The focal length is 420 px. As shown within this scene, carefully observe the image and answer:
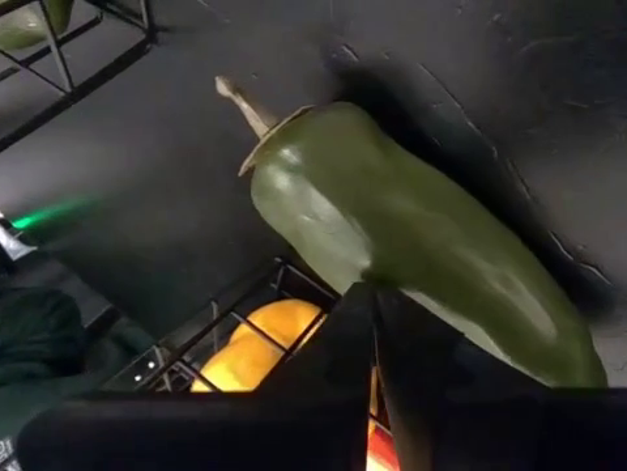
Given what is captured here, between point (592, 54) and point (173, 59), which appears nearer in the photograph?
point (592, 54)

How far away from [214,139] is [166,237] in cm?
11.2

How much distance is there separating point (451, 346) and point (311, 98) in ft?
0.294

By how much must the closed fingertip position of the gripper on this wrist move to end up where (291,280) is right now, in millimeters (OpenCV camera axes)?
(-28, 4, 97)

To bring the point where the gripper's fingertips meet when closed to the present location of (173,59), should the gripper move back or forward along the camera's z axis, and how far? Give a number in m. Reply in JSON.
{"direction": "forward", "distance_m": 0.053}

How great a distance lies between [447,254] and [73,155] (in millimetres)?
260

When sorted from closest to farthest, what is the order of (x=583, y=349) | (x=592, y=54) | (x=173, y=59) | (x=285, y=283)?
(x=592, y=54) < (x=583, y=349) < (x=173, y=59) < (x=285, y=283)

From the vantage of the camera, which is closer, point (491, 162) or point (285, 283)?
point (491, 162)

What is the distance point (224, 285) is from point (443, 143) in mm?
180

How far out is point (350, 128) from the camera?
102 millimetres

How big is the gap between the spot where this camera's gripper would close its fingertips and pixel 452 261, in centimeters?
2.1

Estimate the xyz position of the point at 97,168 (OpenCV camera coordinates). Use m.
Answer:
(-0.131, -0.041, 0.268)

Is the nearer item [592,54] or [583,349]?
[592,54]

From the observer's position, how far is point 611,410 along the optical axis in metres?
0.033

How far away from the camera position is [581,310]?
0.118 meters

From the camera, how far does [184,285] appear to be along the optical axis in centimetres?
30.2

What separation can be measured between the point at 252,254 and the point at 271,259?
0.013m

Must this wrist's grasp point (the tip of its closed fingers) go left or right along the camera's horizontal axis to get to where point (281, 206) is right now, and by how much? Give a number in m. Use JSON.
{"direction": "left", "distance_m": 0.026}

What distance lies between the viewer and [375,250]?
102mm

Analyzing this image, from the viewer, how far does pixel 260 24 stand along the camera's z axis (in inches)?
5.00

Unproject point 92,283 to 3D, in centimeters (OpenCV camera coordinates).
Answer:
(-23.8, 5.1, 47.4)

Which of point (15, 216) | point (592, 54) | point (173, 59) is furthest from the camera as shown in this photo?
point (15, 216)

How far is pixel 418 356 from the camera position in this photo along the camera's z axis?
0.225ft

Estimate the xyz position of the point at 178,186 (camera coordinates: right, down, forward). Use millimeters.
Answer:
(-67, -25, 219)

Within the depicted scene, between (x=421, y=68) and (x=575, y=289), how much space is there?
0.075 meters

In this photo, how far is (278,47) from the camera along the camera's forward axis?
12.8 centimetres

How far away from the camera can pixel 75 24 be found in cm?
18.5
